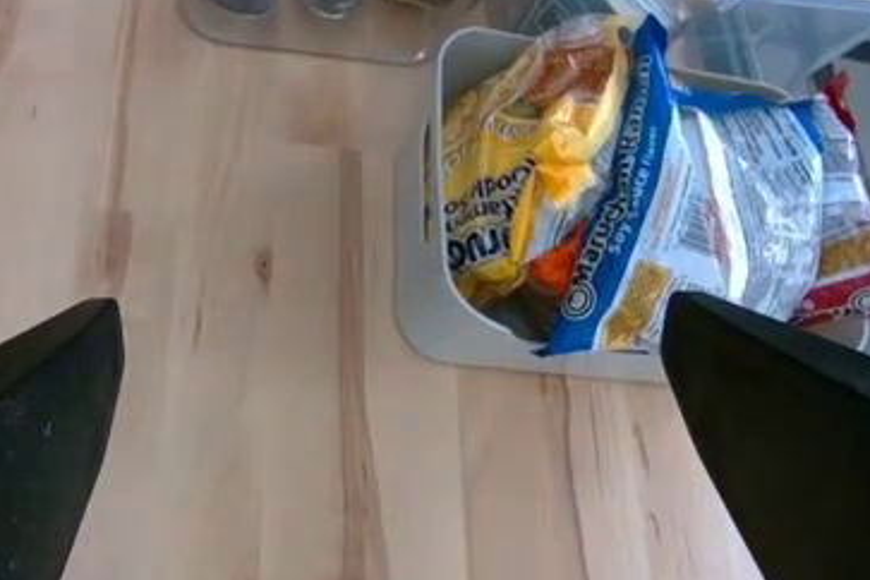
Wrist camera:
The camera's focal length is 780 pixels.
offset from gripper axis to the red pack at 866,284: Right by 8 inches, down by 3 inches.
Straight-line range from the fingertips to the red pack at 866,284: 12 inches.
